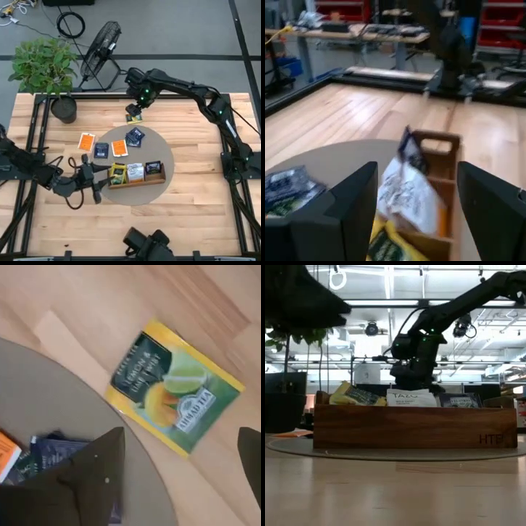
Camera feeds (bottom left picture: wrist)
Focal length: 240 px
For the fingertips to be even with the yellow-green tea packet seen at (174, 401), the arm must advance 5.3 cm.
